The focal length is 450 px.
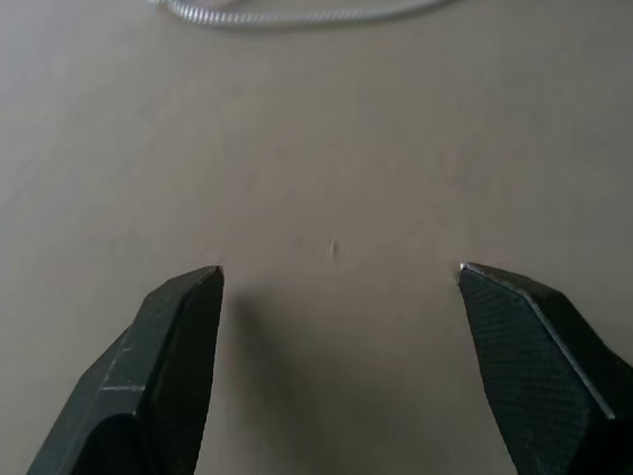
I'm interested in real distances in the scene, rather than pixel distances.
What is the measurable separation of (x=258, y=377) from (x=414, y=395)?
0.108ft

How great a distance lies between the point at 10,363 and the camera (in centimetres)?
10.1

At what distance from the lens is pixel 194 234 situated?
0.380ft

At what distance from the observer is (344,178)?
0.398ft

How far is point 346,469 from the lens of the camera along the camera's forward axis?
8.5cm

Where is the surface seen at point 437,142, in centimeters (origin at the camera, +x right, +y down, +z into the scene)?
(3.3, -2.6, 12.4)

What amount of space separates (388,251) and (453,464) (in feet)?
0.16

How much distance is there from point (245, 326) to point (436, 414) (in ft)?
0.15

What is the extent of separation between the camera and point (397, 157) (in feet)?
0.40

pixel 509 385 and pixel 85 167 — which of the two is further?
pixel 85 167

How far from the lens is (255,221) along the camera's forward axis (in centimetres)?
11.7

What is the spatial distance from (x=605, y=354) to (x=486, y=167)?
6.5 cm

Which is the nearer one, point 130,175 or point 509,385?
point 509,385

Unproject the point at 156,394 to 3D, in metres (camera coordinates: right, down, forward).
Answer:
(-0.022, 0.021, 0.059)

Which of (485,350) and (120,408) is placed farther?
(485,350)

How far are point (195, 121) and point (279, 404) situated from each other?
0.289 ft

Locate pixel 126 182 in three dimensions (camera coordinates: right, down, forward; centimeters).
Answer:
(-5.5, -1.6, 12.6)

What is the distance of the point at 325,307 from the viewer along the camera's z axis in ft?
0.34

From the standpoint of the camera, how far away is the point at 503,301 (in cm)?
8.6

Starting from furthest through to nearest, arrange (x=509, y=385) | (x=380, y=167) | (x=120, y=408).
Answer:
1. (x=380, y=167)
2. (x=509, y=385)
3. (x=120, y=408)

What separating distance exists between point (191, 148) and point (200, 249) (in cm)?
3.5

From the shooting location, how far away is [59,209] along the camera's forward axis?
123mm

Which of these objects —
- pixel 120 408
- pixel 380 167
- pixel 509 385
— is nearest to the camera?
pixel 120 408
